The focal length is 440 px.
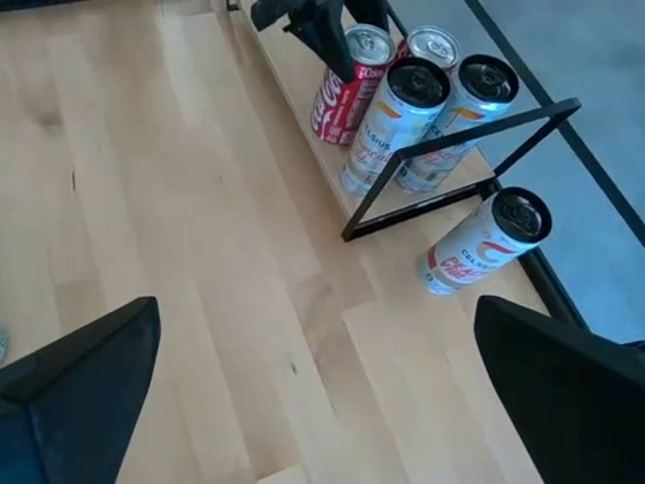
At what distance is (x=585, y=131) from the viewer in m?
1.911

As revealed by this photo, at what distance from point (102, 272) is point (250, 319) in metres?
0.167

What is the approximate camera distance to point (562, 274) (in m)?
1.595

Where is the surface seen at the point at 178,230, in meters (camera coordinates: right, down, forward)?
(-0.165, -0.013, 0.485)

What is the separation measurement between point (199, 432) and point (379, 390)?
0.188 m

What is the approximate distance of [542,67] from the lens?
2.031 m

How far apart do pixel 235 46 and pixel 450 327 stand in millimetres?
470

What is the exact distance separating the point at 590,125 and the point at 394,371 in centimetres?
188.9

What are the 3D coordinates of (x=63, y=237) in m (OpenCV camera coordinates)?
(-0.284, -0.005, 0.453)

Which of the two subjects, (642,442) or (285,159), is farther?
(285,159)

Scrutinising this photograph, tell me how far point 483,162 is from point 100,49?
522 millimetres

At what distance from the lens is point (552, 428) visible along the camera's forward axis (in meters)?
0.087

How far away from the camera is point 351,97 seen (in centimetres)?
43.5

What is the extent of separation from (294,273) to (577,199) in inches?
63.24

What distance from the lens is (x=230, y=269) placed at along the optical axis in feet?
1.578

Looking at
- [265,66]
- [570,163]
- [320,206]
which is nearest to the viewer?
[320,206]

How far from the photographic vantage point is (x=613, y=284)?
1.626m

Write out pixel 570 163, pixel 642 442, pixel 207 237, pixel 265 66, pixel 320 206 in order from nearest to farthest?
pixel 642 442, pixel 207 237, pixel 320 206, pixel 265 66, pixel 570 163

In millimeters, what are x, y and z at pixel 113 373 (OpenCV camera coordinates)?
(-38, 24, 77)

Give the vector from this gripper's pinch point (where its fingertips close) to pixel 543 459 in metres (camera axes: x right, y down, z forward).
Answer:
(0.044, 0.024, -0.019)

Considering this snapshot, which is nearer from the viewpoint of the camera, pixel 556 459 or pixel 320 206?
pixel 556 459

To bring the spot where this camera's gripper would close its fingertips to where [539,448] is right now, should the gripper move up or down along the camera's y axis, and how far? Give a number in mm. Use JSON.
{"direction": "down", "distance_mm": 23}

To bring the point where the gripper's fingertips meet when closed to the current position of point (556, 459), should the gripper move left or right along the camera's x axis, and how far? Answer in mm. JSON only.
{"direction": "right", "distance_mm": 44}

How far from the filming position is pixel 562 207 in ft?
5.628

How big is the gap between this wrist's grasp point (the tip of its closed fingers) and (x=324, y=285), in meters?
0.389

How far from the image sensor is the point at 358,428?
44.6 cm

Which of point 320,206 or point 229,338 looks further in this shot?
point 320,206
